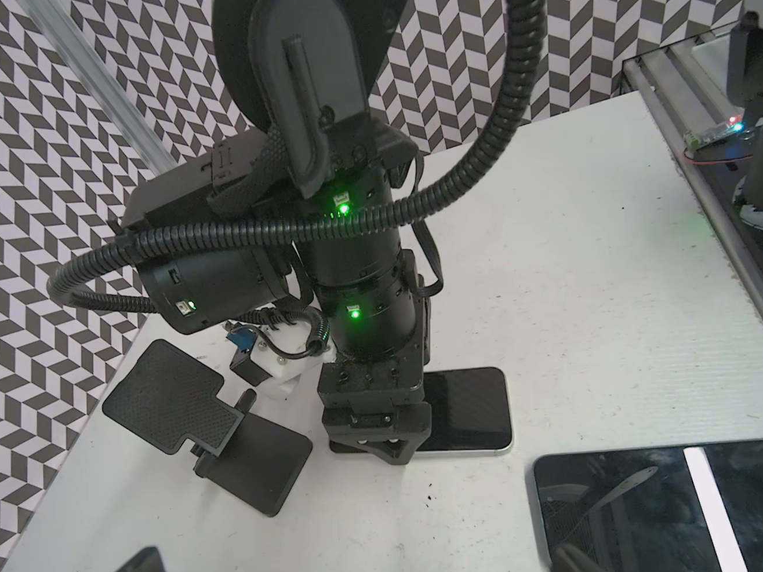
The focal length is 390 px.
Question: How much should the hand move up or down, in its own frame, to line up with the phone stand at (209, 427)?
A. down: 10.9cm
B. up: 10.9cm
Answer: A

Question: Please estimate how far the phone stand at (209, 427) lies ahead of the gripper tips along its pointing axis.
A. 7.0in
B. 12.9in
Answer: A

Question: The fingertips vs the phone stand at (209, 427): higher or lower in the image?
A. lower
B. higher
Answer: A

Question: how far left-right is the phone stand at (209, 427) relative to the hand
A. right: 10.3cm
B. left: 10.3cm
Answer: B

